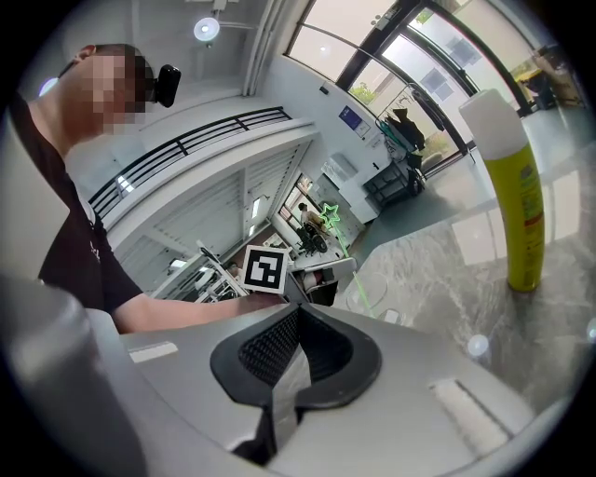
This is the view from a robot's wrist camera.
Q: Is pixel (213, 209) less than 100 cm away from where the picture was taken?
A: Nope
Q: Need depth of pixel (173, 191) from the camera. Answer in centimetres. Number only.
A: 144.4
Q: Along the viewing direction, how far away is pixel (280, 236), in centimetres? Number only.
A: 566.6
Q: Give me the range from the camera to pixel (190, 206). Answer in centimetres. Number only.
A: 224.3
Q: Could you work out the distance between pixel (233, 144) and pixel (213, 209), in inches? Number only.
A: 65.8
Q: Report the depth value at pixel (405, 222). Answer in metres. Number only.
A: 1.778
